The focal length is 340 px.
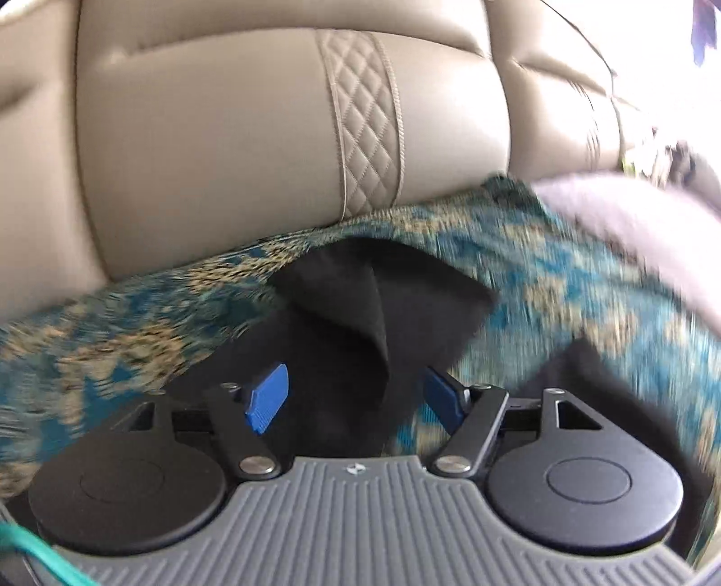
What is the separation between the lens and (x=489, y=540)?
3.6 cm

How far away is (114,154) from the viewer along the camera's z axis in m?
0.252

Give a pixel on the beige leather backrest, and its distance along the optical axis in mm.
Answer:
(270,135), 310 mm

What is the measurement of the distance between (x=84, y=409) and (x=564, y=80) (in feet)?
3.065

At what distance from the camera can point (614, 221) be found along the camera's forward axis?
48.7 cm

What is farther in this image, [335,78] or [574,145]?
[574,145]

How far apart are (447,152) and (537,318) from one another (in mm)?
270

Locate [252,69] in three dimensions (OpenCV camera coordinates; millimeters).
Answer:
(-110, -227, 281)

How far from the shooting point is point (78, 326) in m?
0.236

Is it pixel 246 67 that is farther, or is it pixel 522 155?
pixel 522 155

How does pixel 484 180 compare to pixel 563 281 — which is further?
pixel 484 180

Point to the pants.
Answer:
(378, 293)

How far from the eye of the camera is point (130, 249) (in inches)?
11.57

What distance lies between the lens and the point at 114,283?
0.996 feet

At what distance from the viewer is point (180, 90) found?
0.850ft

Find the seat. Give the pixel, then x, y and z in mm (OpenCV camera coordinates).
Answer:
[563, 270], at (220, -20, 314)

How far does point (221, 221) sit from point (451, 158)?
31.0cm

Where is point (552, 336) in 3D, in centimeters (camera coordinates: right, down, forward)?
(15.6, 3.9, 23.7)

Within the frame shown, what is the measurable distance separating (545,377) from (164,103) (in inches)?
16.10

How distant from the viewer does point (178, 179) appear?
0.940 feet
